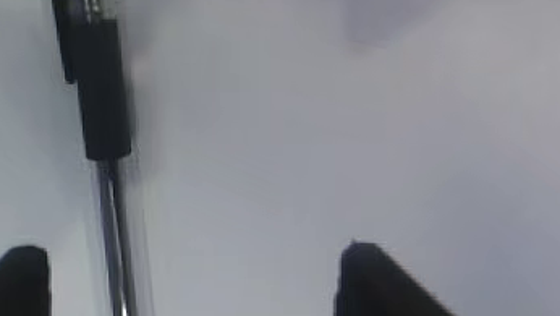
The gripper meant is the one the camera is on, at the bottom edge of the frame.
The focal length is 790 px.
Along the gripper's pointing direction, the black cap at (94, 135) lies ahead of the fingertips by 2 inches.
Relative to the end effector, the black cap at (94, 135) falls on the left.
